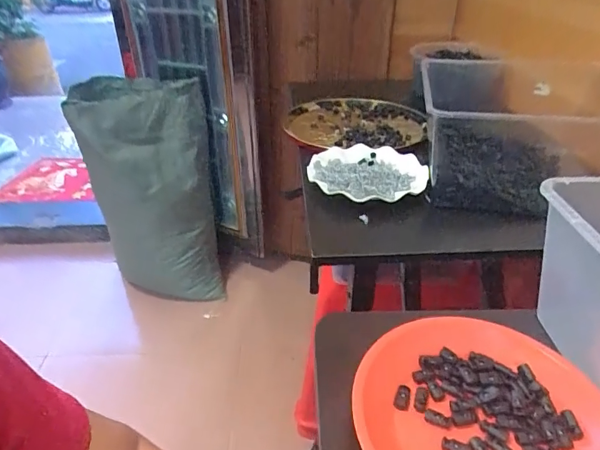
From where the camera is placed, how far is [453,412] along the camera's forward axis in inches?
14.08

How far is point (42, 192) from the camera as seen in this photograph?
7.397ft

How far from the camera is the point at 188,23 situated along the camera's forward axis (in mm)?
1250

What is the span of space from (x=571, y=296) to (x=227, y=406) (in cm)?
125.6

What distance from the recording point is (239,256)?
1718 millimetres

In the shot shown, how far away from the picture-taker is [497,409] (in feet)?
1.167

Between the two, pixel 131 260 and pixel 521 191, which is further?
pixel 131 260

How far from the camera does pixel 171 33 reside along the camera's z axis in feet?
4.270

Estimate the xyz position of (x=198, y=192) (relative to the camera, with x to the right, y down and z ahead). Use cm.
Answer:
(-33.0, -10.5, 142.6)

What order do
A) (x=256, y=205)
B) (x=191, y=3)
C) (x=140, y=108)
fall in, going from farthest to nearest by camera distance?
(x=256, y=205)
(x=140, y=108)
(x=191, y=3)

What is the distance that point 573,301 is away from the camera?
1.395ft

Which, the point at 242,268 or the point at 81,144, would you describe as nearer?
the point at 81,144

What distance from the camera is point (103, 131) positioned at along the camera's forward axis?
1256 mm

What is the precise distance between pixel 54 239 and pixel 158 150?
85.5cm

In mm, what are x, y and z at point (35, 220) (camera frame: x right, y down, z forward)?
(-1152, -20, 1914)

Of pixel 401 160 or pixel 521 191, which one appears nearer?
pixel 521 191

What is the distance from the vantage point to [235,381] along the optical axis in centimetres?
146.4

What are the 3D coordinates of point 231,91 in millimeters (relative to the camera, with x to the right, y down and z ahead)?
(-206, -405, 1329)

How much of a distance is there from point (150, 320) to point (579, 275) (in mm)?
1418

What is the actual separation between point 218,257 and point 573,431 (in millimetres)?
1486

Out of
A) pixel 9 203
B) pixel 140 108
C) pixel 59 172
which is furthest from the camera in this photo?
pixel 59 172

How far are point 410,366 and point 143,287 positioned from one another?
1328 millimetres

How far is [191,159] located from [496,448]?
1.268 m
